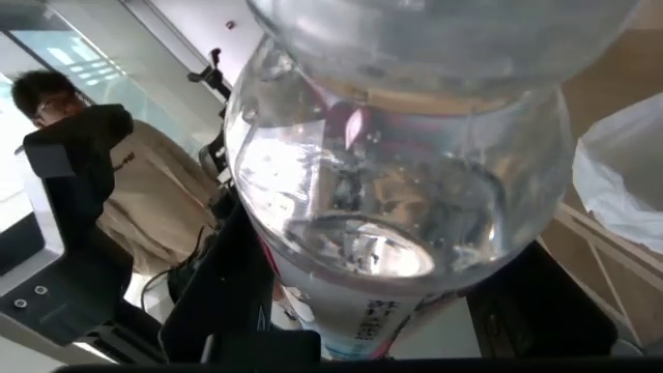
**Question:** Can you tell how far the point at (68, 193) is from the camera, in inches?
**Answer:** 9.1 in.

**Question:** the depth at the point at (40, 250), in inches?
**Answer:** 9.8 in.

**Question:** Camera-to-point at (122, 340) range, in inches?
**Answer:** 11.7 in.

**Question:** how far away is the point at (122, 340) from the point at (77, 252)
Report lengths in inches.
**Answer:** 3.8 in.

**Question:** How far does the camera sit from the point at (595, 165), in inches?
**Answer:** 23.0 in.

